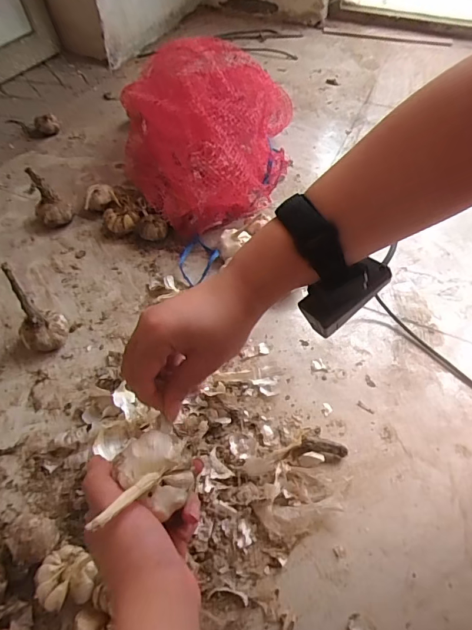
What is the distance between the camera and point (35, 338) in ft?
1.697

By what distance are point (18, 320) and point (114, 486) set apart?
1.241ft

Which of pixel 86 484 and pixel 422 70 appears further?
pixel 422 70

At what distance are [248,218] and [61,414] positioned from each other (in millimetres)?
400

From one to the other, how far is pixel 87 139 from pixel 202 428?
672 millimetres

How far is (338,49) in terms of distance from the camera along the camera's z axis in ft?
3.966

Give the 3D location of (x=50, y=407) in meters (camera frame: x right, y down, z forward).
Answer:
(-0.216, 0.107, 0.493)

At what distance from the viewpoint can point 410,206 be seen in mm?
280

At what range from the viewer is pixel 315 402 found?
50.5 cm

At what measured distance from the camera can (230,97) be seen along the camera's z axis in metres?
0.662

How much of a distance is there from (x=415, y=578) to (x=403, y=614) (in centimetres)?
3.3

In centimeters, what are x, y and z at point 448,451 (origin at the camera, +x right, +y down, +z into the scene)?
(23.5, 15.1, 47.0)

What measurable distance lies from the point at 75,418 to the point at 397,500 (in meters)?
0.361

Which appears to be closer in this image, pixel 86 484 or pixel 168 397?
pixel 86 484

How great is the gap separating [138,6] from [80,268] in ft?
2.746

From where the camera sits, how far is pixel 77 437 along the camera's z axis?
45.6 centimetres

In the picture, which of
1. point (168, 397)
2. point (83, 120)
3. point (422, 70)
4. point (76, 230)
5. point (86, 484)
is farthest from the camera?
point (422, 70)

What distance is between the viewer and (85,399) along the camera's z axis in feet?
1.635

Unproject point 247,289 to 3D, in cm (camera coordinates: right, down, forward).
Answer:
(0.8, -1.8, 29.2)

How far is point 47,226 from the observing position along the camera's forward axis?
2.223 feet

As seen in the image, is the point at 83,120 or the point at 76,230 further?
the point at 83,120

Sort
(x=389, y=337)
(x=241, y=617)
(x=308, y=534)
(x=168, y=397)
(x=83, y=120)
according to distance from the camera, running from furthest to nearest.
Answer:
1. (x=83, y=120)
2. (x=389, y=337)
3. (x=308, y=534)
4. (x=241, y=617)
5. (x=168, y=397)

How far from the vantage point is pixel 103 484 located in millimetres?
275
